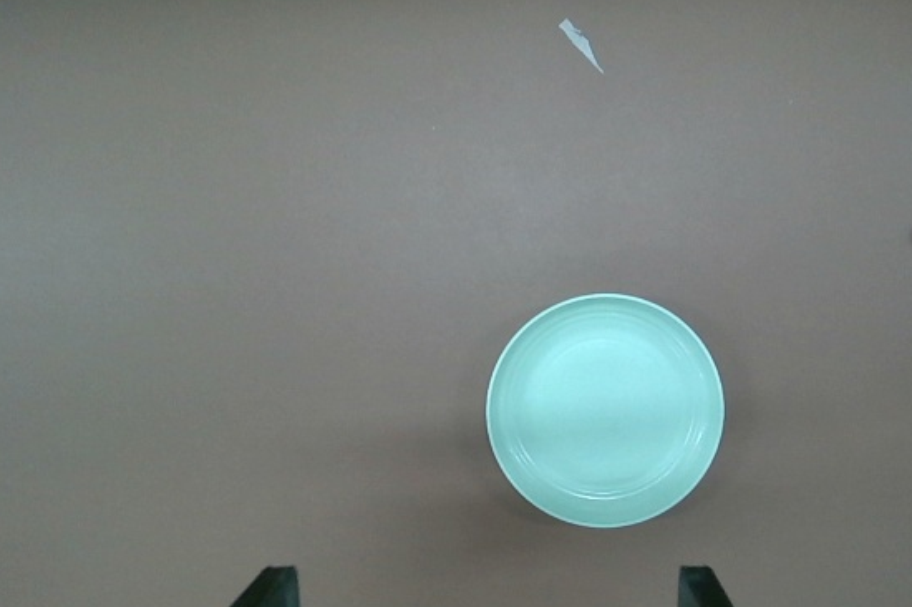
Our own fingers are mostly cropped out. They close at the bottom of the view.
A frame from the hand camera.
If I wanted my jaws lined up with the round pale mint-green plate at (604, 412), how far would I slide sideways? In m, please.
=> right: 0.073
Would moving the gripper 0.28 meters in its pointing direction leave it still before the round pale mint-green plate? Write 1 for yes and 0 for no.
=> 1
